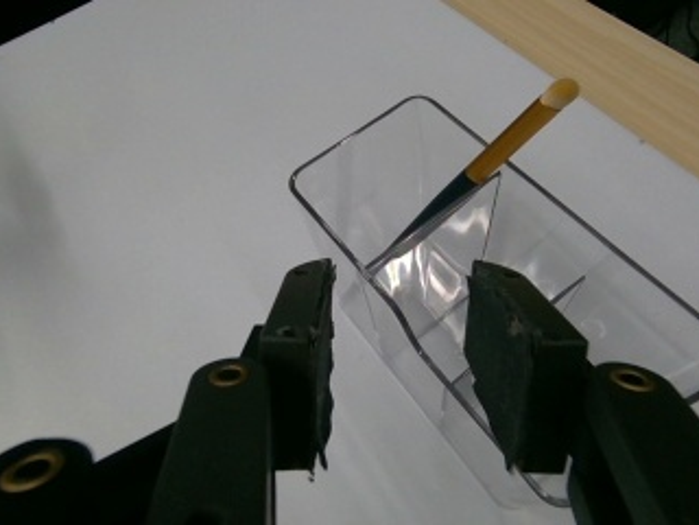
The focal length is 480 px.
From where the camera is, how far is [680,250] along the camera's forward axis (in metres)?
0.236

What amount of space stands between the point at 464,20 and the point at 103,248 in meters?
0.287

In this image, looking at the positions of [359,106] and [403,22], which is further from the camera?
[403,22]

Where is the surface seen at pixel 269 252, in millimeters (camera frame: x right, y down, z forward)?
(-45, -6, 269)

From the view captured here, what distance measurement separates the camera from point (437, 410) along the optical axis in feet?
0.653

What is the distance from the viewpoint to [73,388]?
24.9 centimetres

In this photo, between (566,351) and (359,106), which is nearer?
(566,351)

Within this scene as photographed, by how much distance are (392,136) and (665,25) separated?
157.1 centimetres

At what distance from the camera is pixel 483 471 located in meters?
0.194

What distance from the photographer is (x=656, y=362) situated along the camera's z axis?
14.2 cm

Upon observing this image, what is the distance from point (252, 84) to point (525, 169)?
0.647 ft

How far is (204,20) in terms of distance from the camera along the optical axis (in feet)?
1.251

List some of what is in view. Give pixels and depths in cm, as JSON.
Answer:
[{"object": "leaning brush", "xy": [503, 141], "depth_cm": 14.4}, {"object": "organizer", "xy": [656, 296], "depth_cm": 13.1}]

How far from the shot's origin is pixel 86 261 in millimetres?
286

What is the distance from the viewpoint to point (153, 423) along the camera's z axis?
23.3cm

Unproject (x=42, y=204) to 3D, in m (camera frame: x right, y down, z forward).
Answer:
(-0.203, -0.038, 0.313)

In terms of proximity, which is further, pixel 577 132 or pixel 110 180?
pixel 110 180

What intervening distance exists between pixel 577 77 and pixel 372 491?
30.1cm
